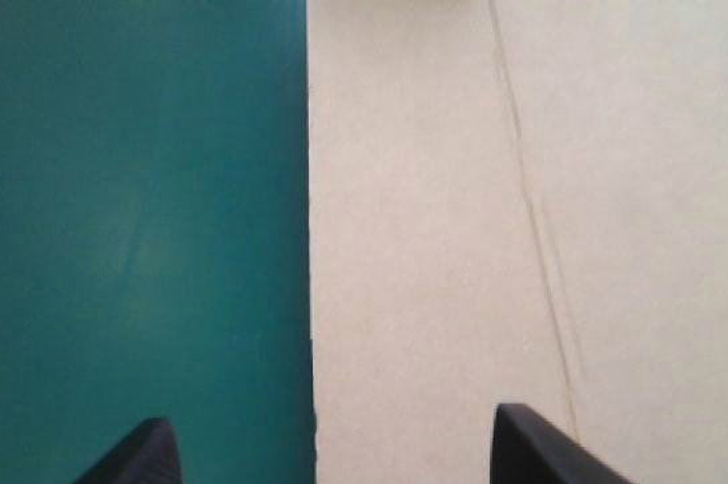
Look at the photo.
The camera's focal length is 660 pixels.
Lining the jaws up with the teal-green cover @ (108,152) requires a translation of 110 mm to the left and 17 mm up.
The gripper's remaining advance to be level with the teal-green cover is 238 mm.
